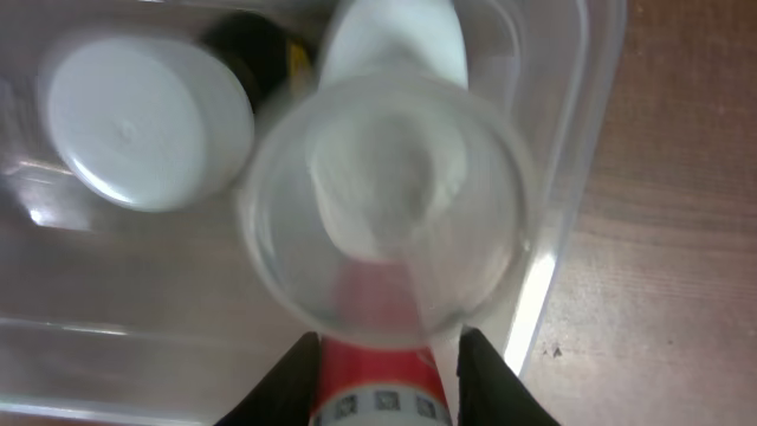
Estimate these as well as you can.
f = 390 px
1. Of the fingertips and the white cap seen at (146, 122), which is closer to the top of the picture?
the white cap seen at (146, 122)
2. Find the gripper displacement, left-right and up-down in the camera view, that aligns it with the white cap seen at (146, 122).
left 3.9 cm, up 5.8 cm
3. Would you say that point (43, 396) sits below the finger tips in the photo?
yes
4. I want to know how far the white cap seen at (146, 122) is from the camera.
6.5 cm
